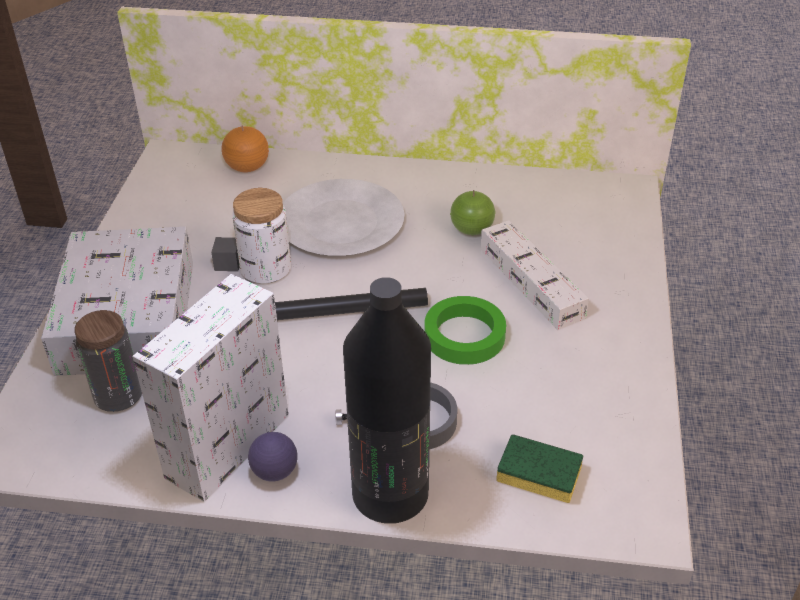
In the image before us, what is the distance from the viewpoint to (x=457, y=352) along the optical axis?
1.295 meters

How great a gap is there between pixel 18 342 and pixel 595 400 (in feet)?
5.314

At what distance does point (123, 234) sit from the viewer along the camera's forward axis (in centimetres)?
140.7

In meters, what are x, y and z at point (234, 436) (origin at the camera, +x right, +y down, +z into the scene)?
(-0.189, 0.156, 1.151)

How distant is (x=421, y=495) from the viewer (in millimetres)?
1119

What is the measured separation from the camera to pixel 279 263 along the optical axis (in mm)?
1412

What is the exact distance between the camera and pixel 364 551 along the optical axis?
1.954 metres

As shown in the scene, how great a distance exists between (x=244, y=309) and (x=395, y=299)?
0.219 m

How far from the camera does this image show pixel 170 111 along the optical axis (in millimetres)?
1671

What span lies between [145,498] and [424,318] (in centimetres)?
44.2

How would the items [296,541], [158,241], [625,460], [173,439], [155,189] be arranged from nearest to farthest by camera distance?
1. [173,439]
2. [625,460]
3. [158,241]
4. [155,189]
5. [296,541]

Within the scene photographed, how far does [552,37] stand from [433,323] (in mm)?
483

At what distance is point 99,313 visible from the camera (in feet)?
3.946

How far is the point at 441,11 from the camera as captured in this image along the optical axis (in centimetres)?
367.8

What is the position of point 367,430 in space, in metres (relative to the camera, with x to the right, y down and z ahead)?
(-0.033, 0.133, 1.027)

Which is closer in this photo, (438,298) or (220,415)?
(220,415)

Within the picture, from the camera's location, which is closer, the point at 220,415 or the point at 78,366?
the point at 220,415

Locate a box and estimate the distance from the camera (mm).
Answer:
(119, 284), 1327 mm

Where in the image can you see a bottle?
(388, 407)
